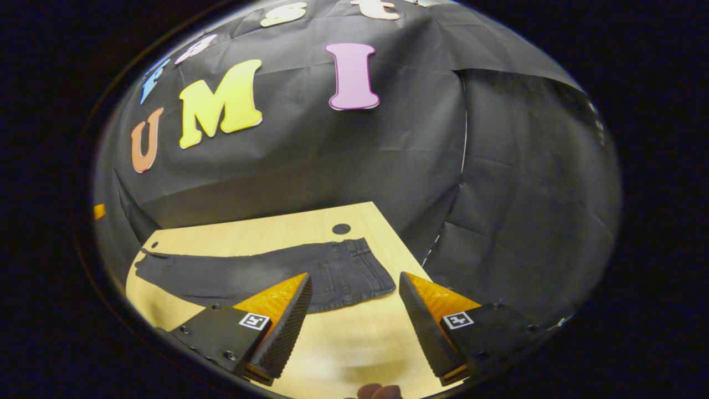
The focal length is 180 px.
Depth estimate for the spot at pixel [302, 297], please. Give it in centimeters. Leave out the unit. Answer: 10
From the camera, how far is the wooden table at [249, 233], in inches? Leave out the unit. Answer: 20
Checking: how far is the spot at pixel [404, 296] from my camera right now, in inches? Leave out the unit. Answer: 4
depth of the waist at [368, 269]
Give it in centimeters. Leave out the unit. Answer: 35
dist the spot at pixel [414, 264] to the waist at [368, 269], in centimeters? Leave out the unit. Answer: 11
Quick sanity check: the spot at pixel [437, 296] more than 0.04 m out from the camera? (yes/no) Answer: Yes
